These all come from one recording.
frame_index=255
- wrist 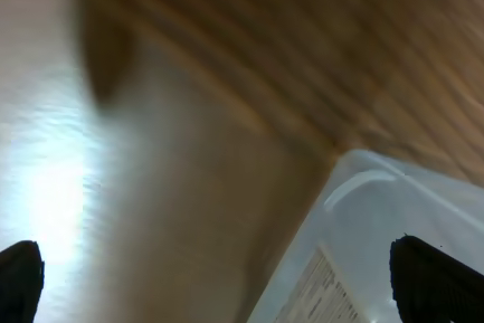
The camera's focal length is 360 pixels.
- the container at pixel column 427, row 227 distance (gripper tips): 158 mm
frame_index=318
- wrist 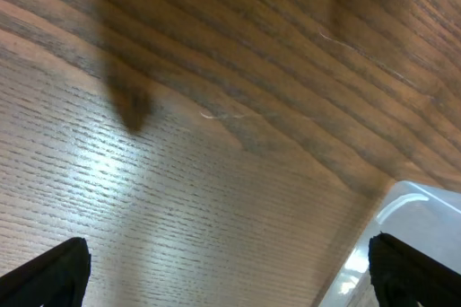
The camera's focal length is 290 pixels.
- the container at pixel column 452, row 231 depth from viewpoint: 222 mm
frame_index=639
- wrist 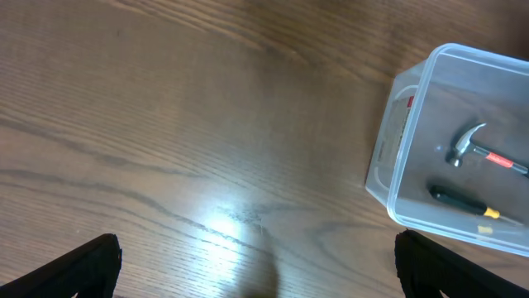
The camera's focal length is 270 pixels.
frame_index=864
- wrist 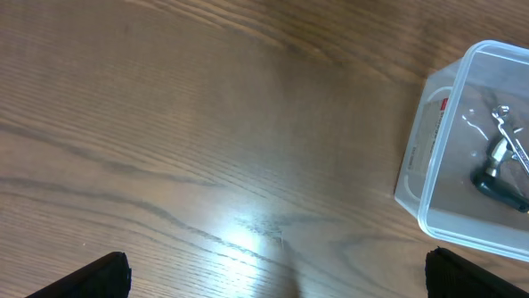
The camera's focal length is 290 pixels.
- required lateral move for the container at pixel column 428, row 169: right
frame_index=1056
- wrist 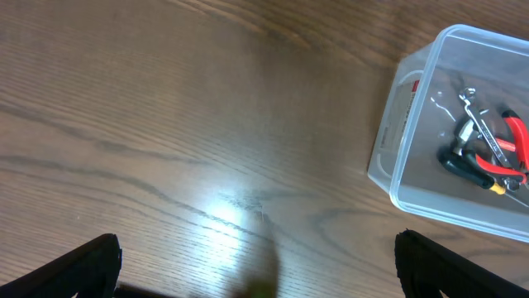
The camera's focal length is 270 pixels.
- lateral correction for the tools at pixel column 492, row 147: right
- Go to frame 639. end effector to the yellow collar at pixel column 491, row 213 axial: 222 mm
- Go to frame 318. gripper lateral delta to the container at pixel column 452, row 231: 165 mm right
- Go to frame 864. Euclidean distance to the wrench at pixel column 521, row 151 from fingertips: 396 mm
